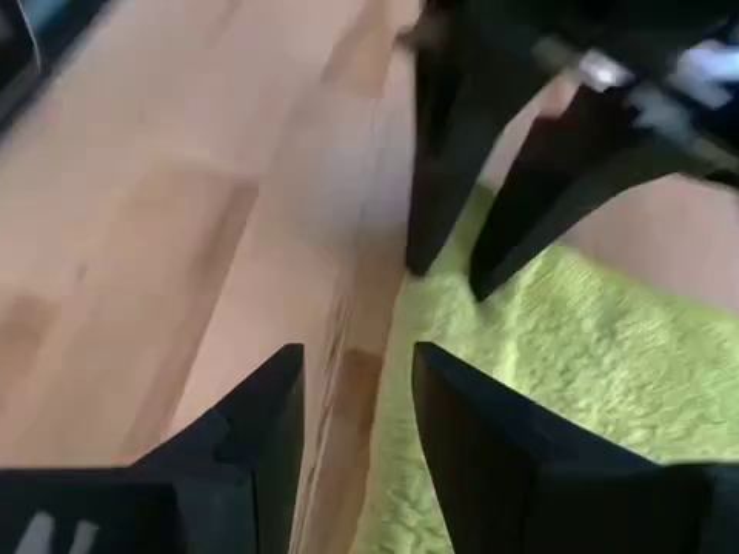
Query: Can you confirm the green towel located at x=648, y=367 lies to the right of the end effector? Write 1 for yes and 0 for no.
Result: 1
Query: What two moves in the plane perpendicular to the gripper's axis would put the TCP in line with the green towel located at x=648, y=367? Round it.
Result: It's 0.11 m right and 0.04 m down.
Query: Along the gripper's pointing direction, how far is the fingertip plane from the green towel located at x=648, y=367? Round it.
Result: Something like 0.06 m.
